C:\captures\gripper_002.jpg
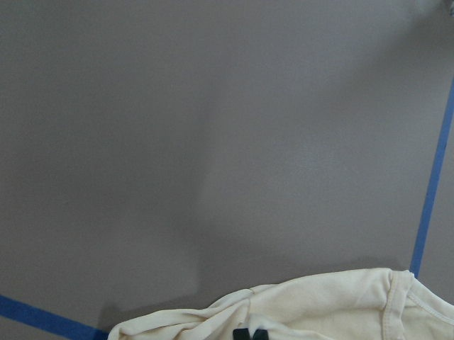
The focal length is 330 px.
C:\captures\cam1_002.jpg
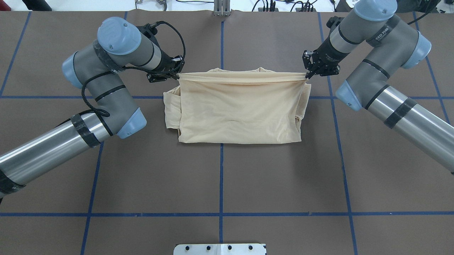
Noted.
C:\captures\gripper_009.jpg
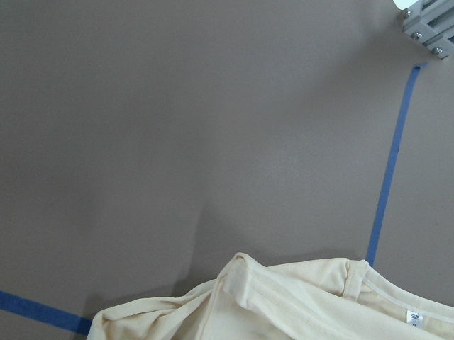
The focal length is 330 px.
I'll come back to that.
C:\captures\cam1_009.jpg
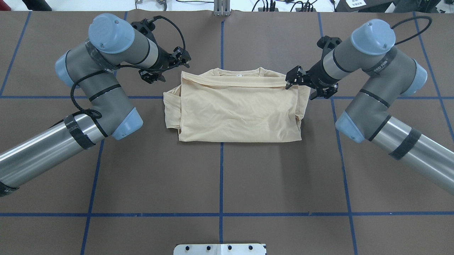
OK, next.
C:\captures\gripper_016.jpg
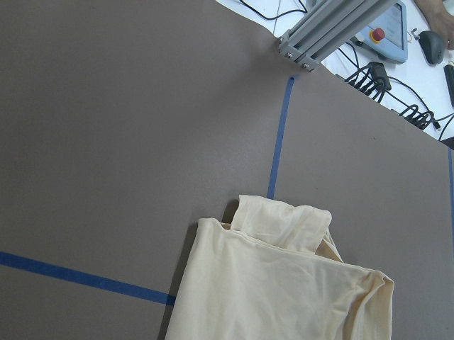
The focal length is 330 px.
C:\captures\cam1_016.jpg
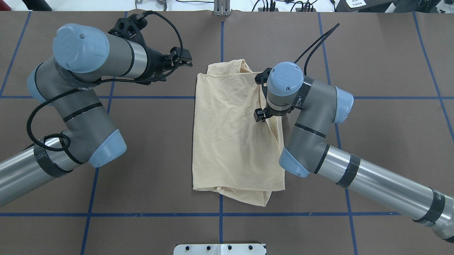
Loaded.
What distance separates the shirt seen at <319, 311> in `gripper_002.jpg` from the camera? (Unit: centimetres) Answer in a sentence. It's roughly 23.6 centimetres from the lens.
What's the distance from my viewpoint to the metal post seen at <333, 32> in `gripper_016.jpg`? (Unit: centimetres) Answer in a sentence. Its depth is about 45.6 centimetres.
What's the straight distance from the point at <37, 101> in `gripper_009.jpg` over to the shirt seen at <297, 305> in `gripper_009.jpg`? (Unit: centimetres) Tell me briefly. Close to 24.6 centimetres.
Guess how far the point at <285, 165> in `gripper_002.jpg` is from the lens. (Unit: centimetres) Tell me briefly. About 25.1 centimetres.
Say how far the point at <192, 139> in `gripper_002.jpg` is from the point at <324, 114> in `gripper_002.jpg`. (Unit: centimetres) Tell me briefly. About 11.3 centimetres apart.
